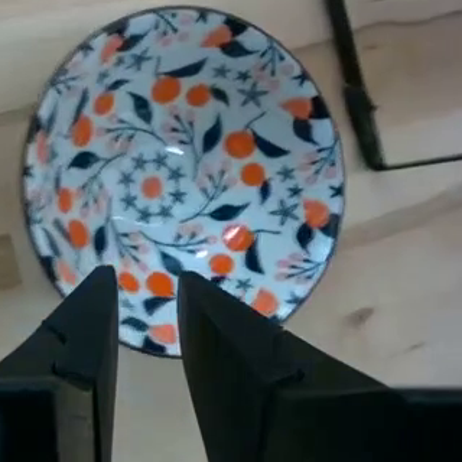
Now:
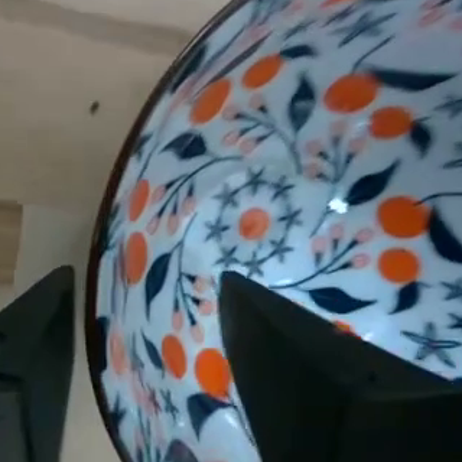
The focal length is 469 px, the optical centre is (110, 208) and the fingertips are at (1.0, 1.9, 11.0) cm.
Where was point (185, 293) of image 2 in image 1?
[124, 245]
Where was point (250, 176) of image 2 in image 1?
[135, 161]
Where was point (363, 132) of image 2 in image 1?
[188, 106]
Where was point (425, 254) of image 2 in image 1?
[262, 160]
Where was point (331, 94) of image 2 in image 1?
[155, 95]
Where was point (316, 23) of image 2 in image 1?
[111, 70]
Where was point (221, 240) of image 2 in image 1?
[136, 205]
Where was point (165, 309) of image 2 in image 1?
[113, 257]
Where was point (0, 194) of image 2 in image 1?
out of view
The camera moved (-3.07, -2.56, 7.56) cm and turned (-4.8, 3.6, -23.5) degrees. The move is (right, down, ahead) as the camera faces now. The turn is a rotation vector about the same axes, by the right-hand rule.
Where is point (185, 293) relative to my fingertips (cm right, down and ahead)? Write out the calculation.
Same point in image 1: (124, 245)
Lens distortion: small
Without the rotation = (124, 245) rotated by (4.8, -3.6, 23.5) degrees = (87, 203)
Disparity in x = 87 - 185 = -98 px
Pixels from centre = 87 - 110 = -23 px
Depth = (focal length · move right - pixels from centre · move ahead) / disparity = (469 · (-3.07) - (-23) · 7.56) / (-98) = (-1439.83 - (-173.88)) / (-98) = -1265.95 / (-98) = 12.9 cm
Right of the camera = (x - centre x) · depth / focal length = (185 - 110) · 12.9 / 469 = 2.1 cm
Down from the camera = (y - centre y) · depth / focal length = (293 - 208) · 12.9 / 469 = 2.3 cm
Offset = (right, down, depth) - fingertips = (2.1, 2.3, 12.9) - (1.0, 1.9, 11.0) = (1.1, 0.4, 1.9) cm
Between the fingers? no
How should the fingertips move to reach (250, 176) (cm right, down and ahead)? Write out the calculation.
Same point in image 1: (135, 161)
Lens distortion: small
Without the rotation = (135, 161) rotated by (4.8, -3.6, 23.5) degrees = (131, 130)
Disparity in x = 131 - 250 = -119 px
Pixels from centre = 131 - 110 = 21 px
Depth = (focal length · move right - pixels from centre · move ahead) / disparity = (469 · (-3.07) - 21 · 7.56) / (-119) = (-1439.83 - 158.76) / (-119) = -1598.59 / (-119) = 13.4 cm
Right of the camera = (x - centre x) · depth / focal length = (250 - 110) · 13.4 / 469 = 4.0 cm
Down from the camera = (y - centre y) · depth / focal length = (176 - 208) · 13.4 / 469 = -0.9 cm
Offset = (right, down, depth) - fingertips = (4.0, -0.9, 13.4) - (1.0, 1.9, 11.0) = (3.0, -2.8, 2.4) cm
Between the fingers? no
